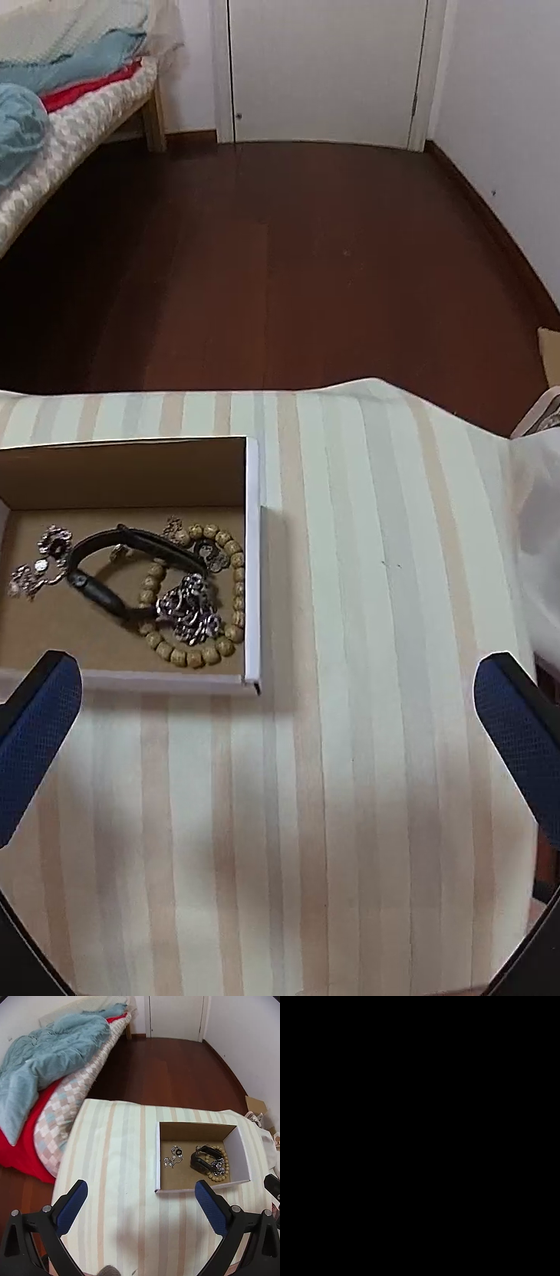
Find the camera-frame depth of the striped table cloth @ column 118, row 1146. 29.8 centimeters
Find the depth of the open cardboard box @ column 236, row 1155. 22.5 centimeters
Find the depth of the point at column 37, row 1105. 31.9 centimeters
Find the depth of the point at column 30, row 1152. 29.3 centimeters
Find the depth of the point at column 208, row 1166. 22.6 centimeters
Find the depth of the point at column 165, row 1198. 23.7 centimeters
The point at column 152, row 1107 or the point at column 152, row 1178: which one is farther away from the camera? the point at column 152, row 1107
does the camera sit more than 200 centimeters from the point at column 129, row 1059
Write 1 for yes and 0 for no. 0
